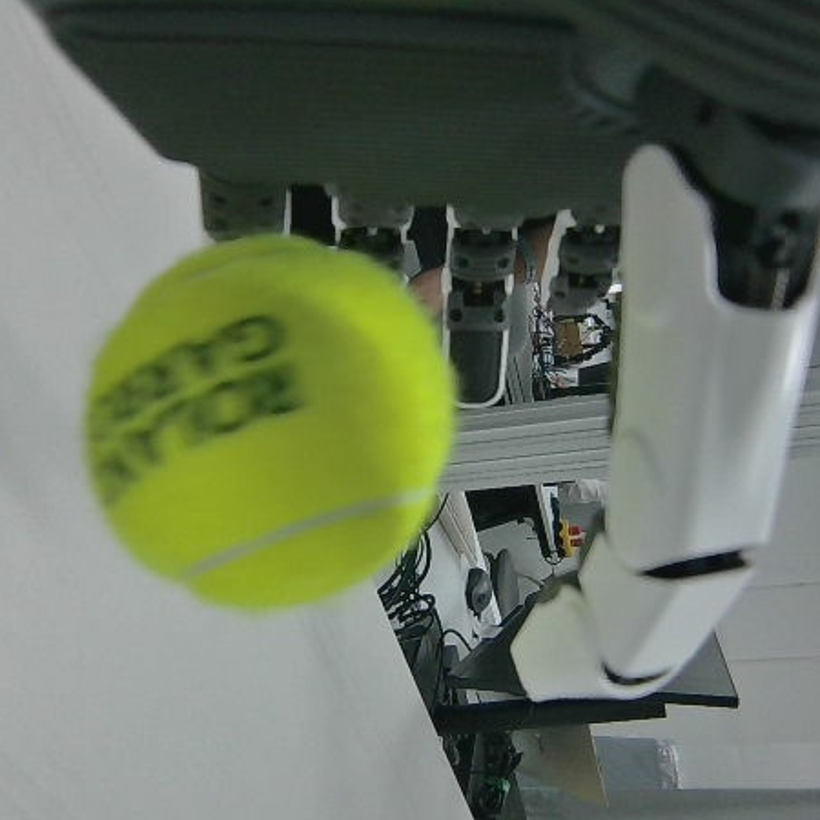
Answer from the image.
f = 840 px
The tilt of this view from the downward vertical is 75°.
